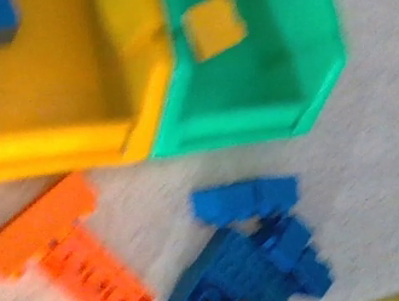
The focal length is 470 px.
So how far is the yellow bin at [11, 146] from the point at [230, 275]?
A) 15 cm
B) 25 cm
A
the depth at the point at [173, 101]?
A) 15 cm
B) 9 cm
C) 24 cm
C
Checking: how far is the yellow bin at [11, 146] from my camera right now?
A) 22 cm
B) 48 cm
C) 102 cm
A
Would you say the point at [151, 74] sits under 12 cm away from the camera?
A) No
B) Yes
A
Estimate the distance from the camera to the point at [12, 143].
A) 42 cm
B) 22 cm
B
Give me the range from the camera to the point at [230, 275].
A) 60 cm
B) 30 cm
B
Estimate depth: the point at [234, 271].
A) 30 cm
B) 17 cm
A
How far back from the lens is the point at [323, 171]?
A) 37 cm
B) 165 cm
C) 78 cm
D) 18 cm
A
